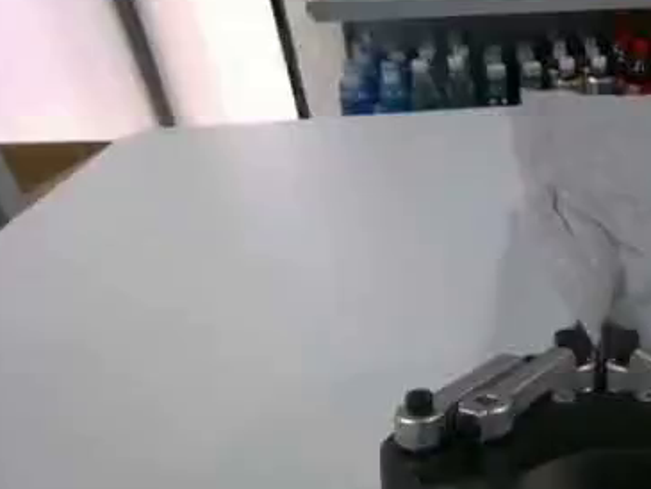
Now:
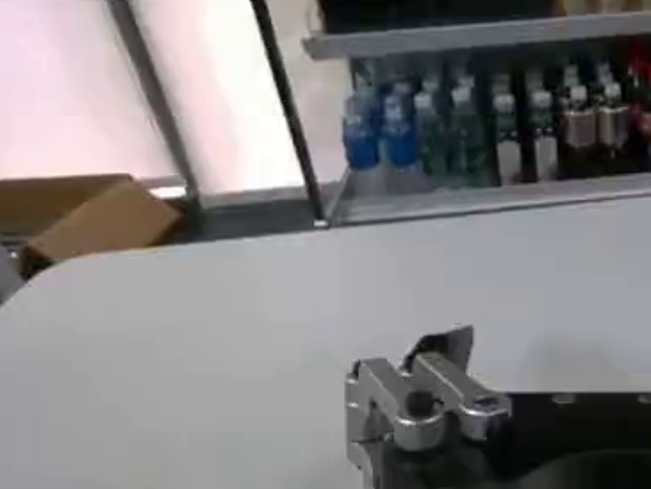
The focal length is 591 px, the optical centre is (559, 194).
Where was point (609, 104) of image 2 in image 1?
[595, 75]
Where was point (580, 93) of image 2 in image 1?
[568, 64]
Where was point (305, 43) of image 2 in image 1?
[308, 5]
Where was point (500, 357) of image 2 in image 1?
[529, 194]
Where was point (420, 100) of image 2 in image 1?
[416, 66]
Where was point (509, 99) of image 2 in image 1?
[500, 67]
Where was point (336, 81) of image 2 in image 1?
[332, 48]
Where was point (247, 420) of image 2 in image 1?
[330, 229]
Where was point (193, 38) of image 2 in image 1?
[186, 7]
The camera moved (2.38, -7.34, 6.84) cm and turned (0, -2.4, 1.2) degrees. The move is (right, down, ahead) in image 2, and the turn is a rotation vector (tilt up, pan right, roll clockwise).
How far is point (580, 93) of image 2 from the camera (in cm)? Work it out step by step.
Match in image 1: (568, 64)
Lens distortion: small
Without the rotation = (568, 64) rotated by (0, 2.4, -1.2) degrees = (590, 63)
Shift in y = 63 - 93 = -30 px
Pixels from centre = 63 - 194 = -131 px
Depth = (focal length * move down - pixels from centre * move ahead) / shift = (591 * (-7.34) - (-131) * 6.84) / (-30) = (-4337.94 - (-896.04)) / (-30) = -3441.9 / (-30) = 114.7 cm
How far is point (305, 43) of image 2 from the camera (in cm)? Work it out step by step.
Match in image 1: (308, 5)
Lens distortion: small
Without the rotation = (308, 5) rotated by (0, 2.4, -1.2) degrees = (333, 13)
Shift in y = 13 - 43 = -30 px
Pixels from centre = 13 - 194 = -181 px
Depth = (focal length * move down - pixels from centre * move ahead) / shift = (591 * (-7.34) - (-181) * 6.84) / (-30) = (-4337.94 - (-1238.04)) / (-30) = -3099.9 / (-30) = 103.3 cm
